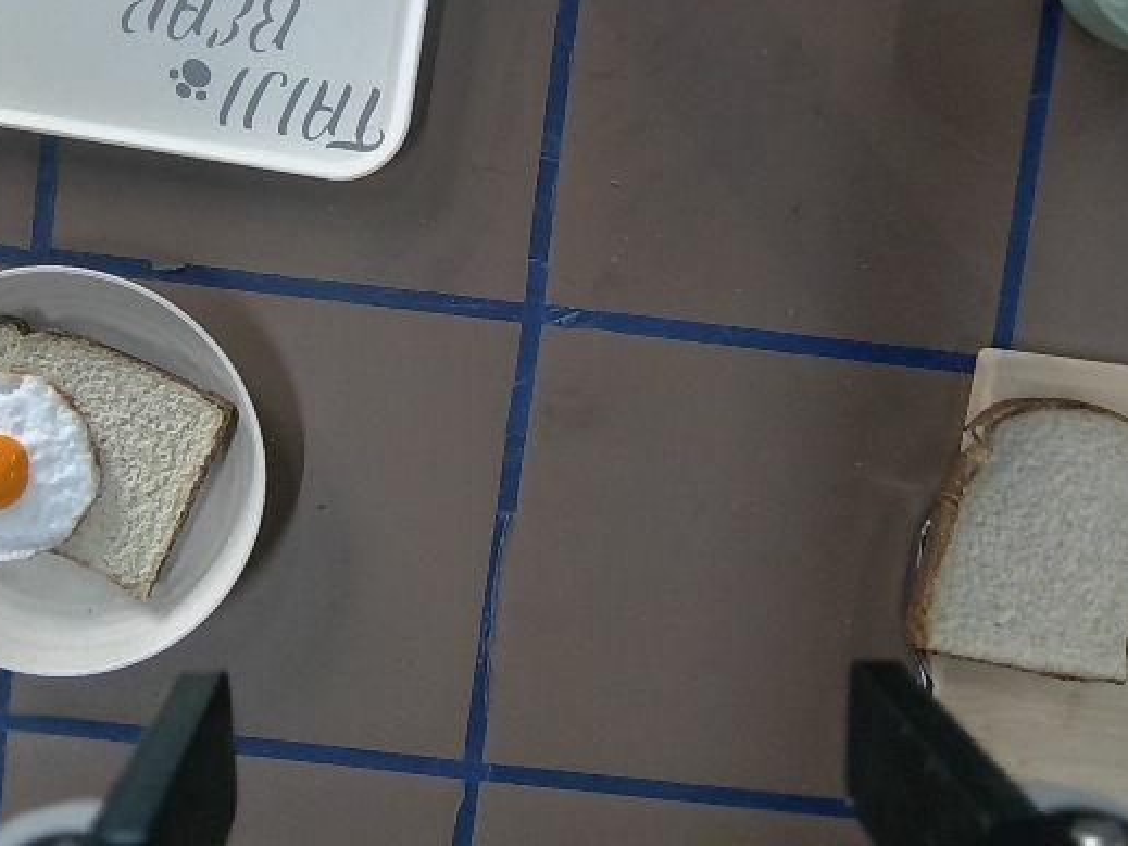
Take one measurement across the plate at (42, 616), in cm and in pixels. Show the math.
Physical size ≈ 20.0 cm
Edges: (55, 268), (55, 675)
Apparent size = 675 − 268 = 407 px
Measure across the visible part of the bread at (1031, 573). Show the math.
Physical size ≈ 13.7 cm
Edges: (1013, 667), (1066, 400)
Apparent size = √((1066 − 1013)² + (667 − 400)²) = 272 px
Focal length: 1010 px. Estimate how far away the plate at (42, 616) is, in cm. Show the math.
Depth = focal length × physical size ÷ apparent size = 1010 × 20.0 ÷ 407 = 49.6 cm
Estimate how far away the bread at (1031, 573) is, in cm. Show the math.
Depth = focal length × physical size ÷ apparent size = 1010 × 13.7 ÷ 272 = 50.9 cm
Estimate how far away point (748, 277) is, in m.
0.507
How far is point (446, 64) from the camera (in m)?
0.497
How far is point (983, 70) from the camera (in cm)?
50.0
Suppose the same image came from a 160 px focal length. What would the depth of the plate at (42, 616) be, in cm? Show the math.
Depth = focal length × physical size ÷ apparent size = 160 × 20.0 ÷ 407 = 7.9 cm
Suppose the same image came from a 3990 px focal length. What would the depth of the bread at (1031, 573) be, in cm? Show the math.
Depth = focal length × physical size ÷ apparent size = 3990 × 13.7 ÷ 272 = 201.0 cm
